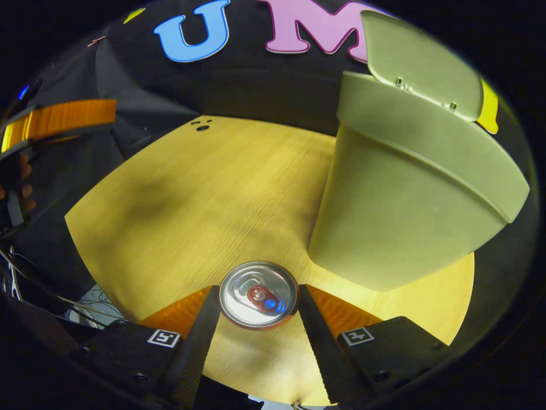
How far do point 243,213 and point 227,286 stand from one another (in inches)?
8.71

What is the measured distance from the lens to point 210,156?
483 millimetres

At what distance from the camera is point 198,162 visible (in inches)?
18.24

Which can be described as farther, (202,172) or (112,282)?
(202,172)

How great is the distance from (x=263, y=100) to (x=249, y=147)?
218 mm

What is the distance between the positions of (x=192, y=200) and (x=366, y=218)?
0.329 metres

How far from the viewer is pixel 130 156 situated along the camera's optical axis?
761 mm

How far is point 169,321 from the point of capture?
7.5cm

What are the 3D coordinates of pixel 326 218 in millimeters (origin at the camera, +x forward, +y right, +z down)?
(181, 53, 15)

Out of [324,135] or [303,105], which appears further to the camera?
[324,135]

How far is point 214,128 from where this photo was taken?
629 millimetres

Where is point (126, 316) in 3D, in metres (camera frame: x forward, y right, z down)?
(0.179, -0.232, 0.204)

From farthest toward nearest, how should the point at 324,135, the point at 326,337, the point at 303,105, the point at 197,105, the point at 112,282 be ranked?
1. the point at 197,105
2. the point at 324,135
3. the point at 303,105
4. the point at 112,282
5. the point at 326,337

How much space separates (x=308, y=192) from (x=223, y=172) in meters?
0.204

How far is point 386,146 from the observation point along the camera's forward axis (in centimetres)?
8.8

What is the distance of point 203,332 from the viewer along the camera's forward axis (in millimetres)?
77

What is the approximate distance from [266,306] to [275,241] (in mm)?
182

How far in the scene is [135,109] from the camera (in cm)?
61.9

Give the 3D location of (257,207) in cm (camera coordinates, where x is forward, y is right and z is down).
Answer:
(34.8, -2.9, 0.6)

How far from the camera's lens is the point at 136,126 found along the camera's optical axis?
687 mm

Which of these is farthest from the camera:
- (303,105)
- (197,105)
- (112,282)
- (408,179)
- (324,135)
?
(197,105)

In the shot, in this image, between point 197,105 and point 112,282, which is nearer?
point 112,282

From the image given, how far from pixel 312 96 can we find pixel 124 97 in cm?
85.6
